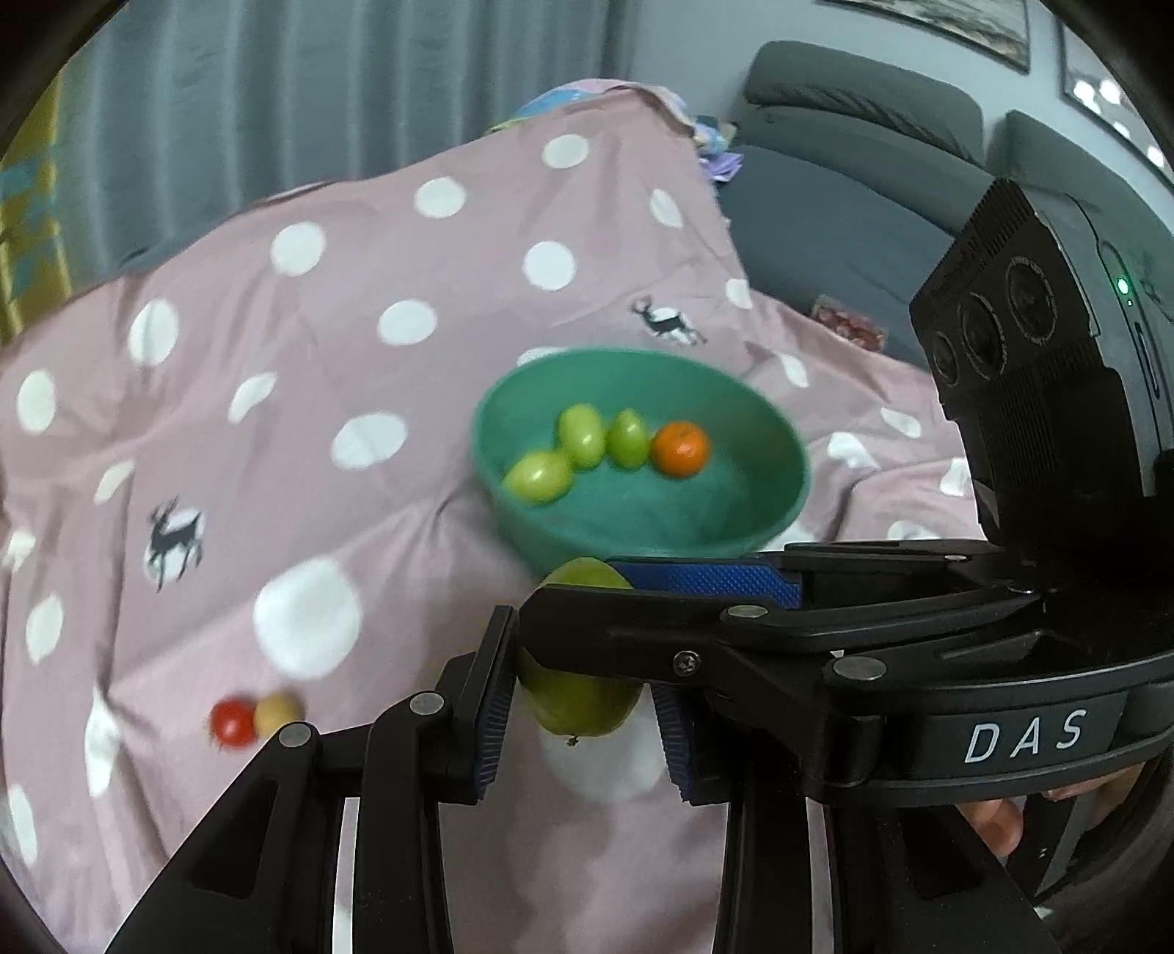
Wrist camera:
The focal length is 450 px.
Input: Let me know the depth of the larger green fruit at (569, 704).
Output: The larger green fruit at (569, 704) sits about 9.7 cm away.
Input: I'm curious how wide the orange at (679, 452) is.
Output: Approximately 4.6 cm.
